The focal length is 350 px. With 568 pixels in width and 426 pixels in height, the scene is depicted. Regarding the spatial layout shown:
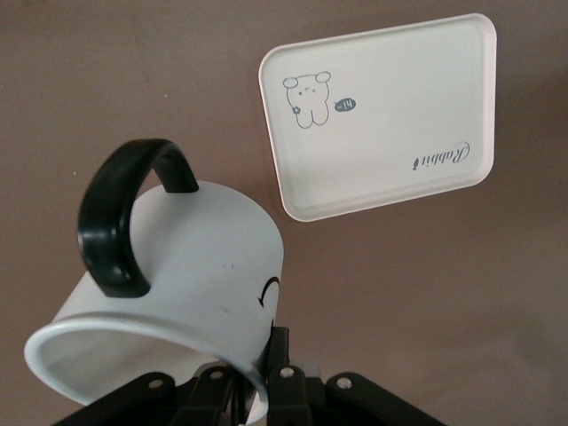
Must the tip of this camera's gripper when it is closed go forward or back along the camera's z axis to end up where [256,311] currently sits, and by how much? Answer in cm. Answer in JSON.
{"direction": "back", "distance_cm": 2.5}

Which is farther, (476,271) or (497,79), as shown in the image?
(476,271)

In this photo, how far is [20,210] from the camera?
414 mm

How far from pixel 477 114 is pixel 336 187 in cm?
21.7

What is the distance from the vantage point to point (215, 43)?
1.287ft

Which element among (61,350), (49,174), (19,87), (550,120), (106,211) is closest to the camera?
(106,211)

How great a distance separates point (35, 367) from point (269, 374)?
0.306 ft

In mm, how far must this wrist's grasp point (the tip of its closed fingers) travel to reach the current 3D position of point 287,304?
352

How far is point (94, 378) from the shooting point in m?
0.158

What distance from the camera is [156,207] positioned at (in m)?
0.148

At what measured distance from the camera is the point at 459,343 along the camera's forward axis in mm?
584

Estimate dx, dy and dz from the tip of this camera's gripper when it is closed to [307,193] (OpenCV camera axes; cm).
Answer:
(3.8, -9.4, 29.6)

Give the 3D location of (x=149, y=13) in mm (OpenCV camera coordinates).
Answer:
(-151, -223, 374)

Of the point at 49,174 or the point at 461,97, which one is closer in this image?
the point at 49,174

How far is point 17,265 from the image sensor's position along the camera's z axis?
433 mm

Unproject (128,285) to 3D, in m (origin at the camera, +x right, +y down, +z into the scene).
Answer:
(-0.050, 0.022, 0.108)

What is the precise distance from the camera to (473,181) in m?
0.486

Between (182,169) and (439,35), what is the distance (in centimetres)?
41.9

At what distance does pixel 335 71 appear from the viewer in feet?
1.379

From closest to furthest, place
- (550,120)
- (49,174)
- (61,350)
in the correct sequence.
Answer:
(61,350)
(49,174)
(550,120)

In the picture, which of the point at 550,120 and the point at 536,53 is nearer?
the point at 536,53

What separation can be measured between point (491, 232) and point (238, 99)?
0.423 m

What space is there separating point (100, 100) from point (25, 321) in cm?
31.3

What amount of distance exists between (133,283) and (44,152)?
386mm

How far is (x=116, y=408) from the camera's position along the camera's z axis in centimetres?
9.8

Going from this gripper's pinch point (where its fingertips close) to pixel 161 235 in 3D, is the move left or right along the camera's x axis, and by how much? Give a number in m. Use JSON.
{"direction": "left", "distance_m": 0.039}

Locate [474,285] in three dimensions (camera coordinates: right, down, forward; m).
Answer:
(0.303, 0.110, 0.551)
